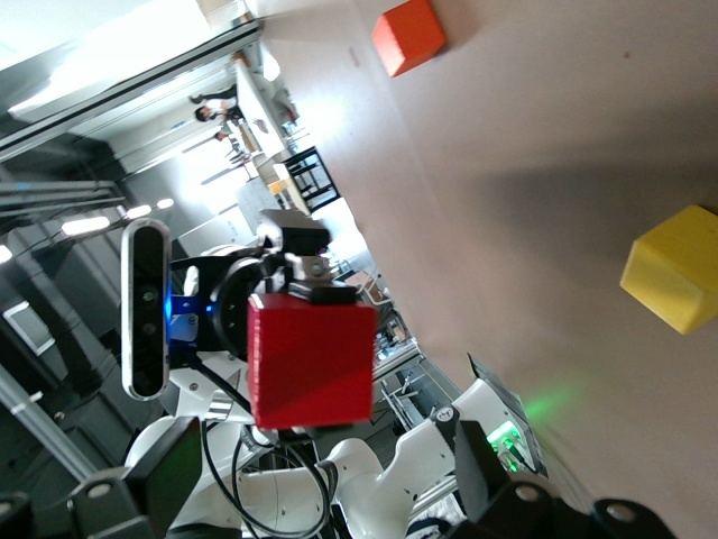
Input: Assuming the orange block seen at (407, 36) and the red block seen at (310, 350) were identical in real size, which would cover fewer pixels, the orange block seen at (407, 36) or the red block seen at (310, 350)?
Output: the orange block
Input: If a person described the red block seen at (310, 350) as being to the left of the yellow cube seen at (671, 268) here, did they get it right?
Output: yes
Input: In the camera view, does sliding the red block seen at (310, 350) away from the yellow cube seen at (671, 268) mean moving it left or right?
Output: left
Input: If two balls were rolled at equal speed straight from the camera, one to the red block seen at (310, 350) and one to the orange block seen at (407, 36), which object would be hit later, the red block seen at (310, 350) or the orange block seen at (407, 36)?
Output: the orange block
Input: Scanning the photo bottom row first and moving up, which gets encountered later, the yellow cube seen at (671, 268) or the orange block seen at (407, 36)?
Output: the orange block
